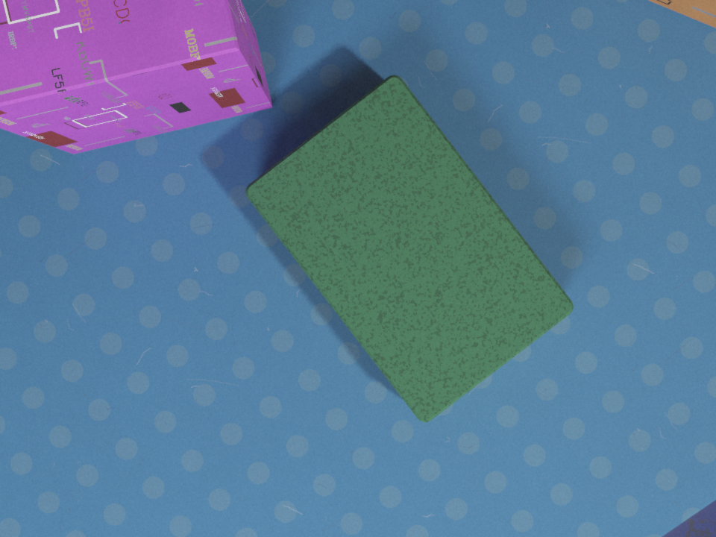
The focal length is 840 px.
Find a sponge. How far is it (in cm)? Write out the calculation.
Pixel: (409, 248)
Endpoints: (319, 131), (500, 366)
Apparent size = sqrt((500 - 319)**2 + (366 - 131)**2) = 297 px
Physical size ~ 10.4 cm
Depth = focal length * physical size / apparent size = 840 * 10.4 / 297 = 29.4 cm
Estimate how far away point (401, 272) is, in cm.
29.6
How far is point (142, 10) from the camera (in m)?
0.229
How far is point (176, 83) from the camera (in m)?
0.250
